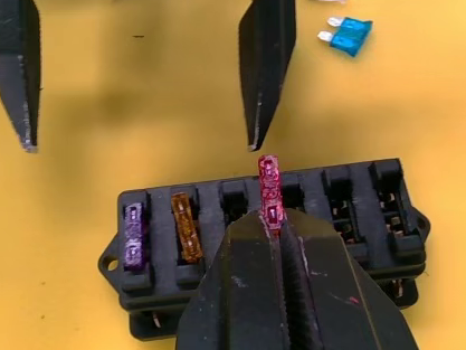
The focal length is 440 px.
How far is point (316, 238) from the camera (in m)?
0.080
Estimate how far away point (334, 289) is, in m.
0.069
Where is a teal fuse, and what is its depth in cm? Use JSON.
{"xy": [349, 38], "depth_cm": 18.3}
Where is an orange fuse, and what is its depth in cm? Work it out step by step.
Location: (192, 253)
Opposite edges: (177, 194), (194, 261)
Size in the image = √((194 − 177)² + (261 − 194)²) = 69 px
Real size ≈ 2.0 cm
Depth = focal length × real size / size in the image = 440 × 2.0 / 69 = 12.8 cm
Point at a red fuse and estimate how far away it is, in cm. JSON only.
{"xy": [269, 177], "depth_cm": 11.2}
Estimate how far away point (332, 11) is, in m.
0.198
